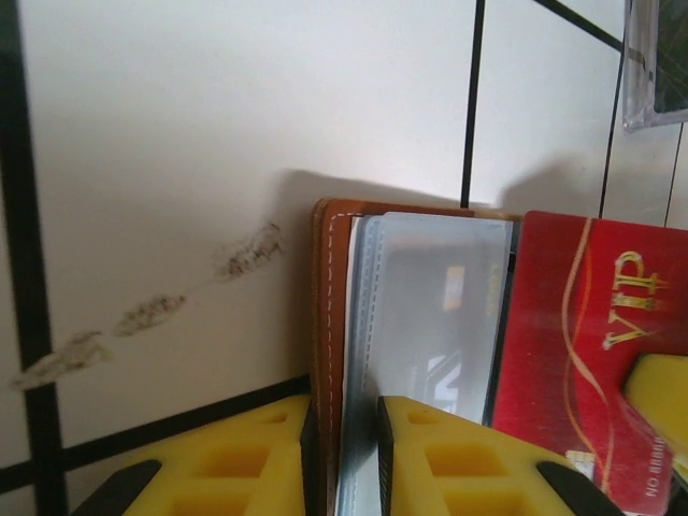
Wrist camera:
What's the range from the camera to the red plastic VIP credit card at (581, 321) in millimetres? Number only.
123
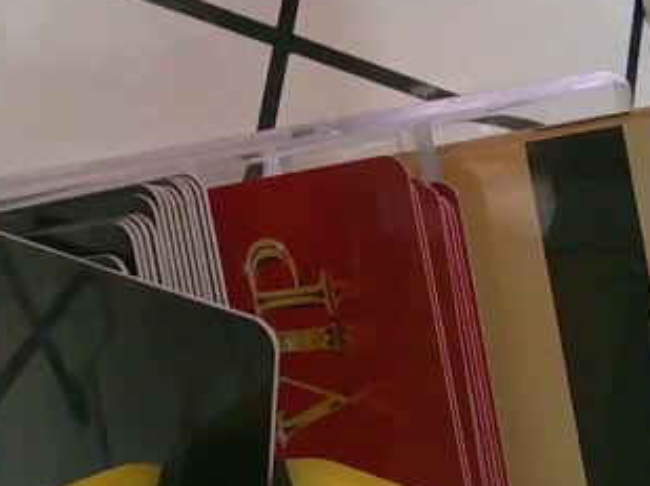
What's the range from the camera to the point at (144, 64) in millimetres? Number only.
154
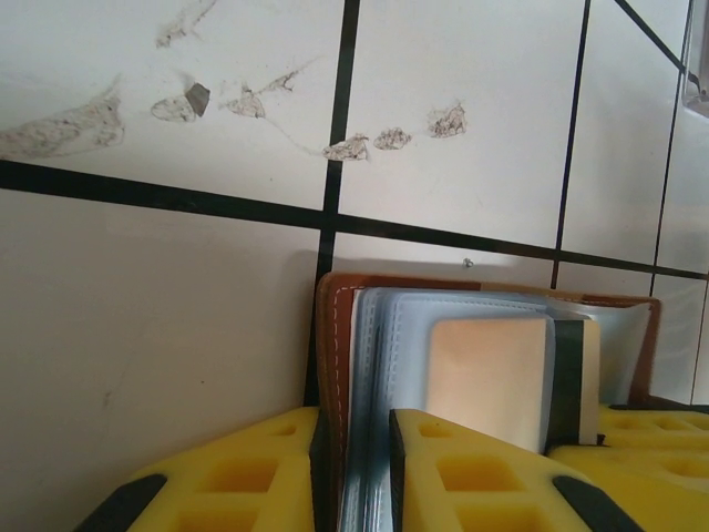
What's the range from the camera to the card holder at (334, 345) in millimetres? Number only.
91
